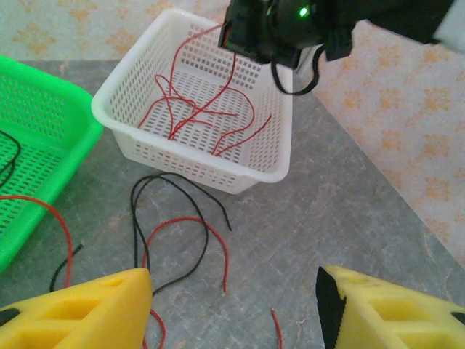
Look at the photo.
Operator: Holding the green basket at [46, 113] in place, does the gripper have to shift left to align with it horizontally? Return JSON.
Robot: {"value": true}
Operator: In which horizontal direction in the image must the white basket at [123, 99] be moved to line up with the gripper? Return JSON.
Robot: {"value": "right"}
